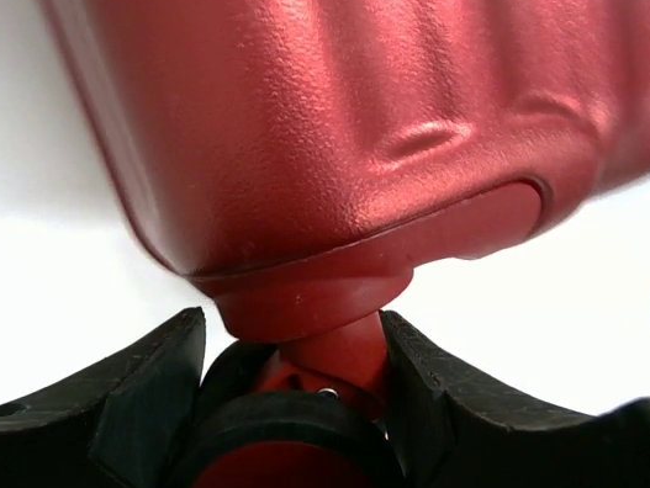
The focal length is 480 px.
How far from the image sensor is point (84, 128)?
27.5 centimetres

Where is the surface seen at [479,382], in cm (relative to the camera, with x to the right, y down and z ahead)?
(2.8, 2.5, 8.6)

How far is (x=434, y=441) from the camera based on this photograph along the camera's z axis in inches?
3.07

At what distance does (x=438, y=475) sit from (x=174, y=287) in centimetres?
25.3

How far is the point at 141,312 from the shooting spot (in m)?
0.296

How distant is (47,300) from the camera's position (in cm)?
27.5

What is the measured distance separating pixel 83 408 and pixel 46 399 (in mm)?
11

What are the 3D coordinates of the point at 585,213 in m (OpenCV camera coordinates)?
(0.228, -0.026, 0.432)

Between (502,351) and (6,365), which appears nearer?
(6,365)

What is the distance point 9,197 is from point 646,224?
0.519 meters

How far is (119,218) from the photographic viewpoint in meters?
0.286

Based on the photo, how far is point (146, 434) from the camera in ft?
0.297

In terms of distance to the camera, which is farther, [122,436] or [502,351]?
[502,351]

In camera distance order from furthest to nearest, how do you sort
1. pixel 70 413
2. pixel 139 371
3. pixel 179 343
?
pixel 179 343 → pixel 139 371 → pixel 70 413

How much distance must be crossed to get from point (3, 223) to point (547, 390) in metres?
0.440

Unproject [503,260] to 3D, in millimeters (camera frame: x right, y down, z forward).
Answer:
(147, 14, 402)

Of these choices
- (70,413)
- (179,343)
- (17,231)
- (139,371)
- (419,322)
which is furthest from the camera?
(419,322)

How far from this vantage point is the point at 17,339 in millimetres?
271

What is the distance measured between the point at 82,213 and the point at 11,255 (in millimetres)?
45

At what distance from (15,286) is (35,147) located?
81 millimetres

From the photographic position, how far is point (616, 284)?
1.489 ft

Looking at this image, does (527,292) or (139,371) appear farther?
(527,292)

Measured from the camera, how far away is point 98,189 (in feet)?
0.919
